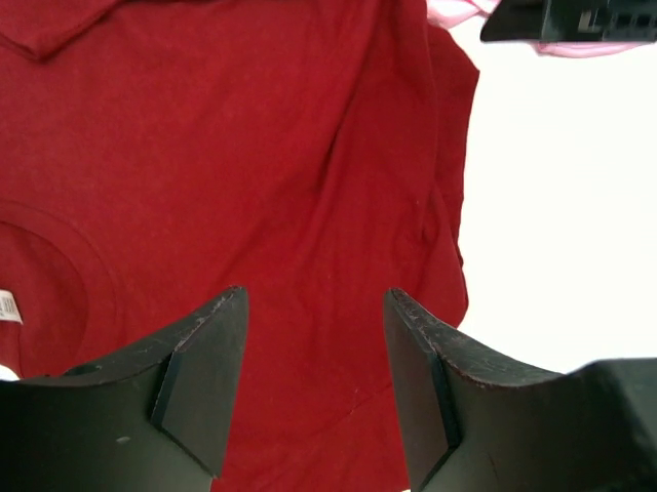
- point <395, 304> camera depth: 12.4 centimetres
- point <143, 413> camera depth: 6.9 centimetres
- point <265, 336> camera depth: 33.0 centimetres
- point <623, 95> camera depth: 48.0 centimetres
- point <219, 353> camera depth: 11.2 centimetres
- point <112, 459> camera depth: 6.3 centimetres
